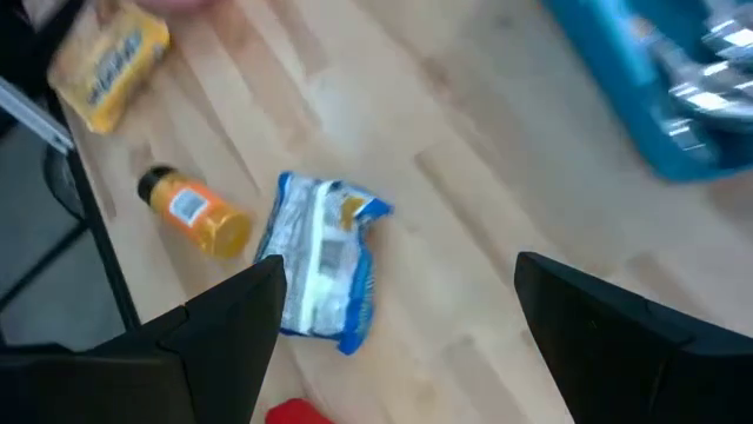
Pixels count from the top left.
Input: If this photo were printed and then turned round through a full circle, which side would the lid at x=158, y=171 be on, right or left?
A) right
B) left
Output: B
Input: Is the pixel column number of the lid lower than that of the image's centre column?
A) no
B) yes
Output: B
